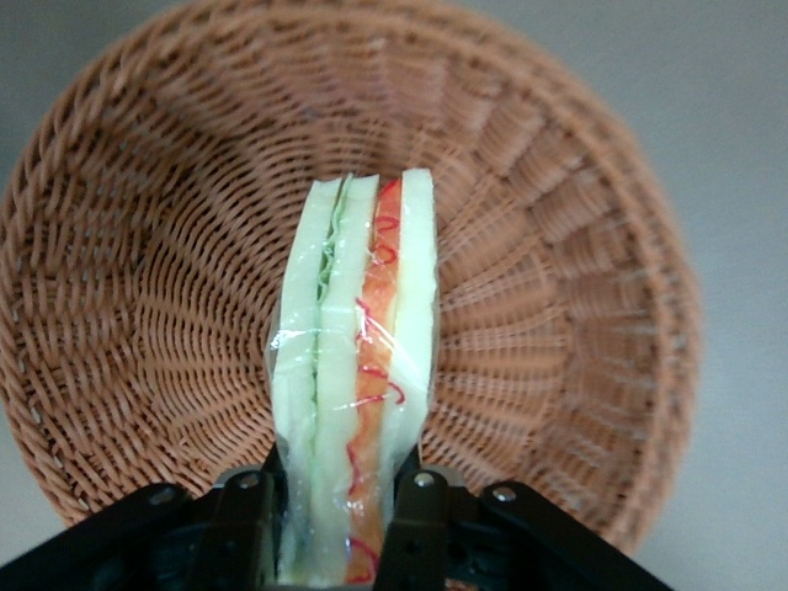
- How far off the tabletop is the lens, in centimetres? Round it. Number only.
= 23
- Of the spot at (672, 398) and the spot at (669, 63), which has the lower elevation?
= spot at (669, 63)
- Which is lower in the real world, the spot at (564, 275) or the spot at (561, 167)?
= spot at (564, 275)
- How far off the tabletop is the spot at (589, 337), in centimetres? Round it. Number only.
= 2
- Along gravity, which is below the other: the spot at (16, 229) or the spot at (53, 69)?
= spot at (53, 69)
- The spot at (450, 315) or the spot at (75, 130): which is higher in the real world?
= spot at (75, 130)
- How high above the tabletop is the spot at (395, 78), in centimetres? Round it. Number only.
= 3
